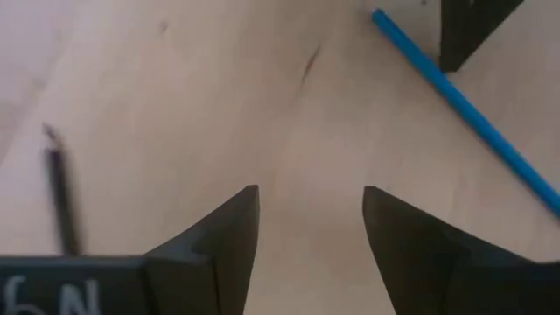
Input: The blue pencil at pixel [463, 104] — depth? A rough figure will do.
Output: 16 cm
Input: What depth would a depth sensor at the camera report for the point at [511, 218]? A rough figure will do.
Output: 15 cm
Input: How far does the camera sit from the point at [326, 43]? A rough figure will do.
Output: 16 cm
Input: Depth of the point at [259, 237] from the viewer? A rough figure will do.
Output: 15 cm
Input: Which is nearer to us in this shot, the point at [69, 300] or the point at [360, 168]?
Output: The point at [69, 300]
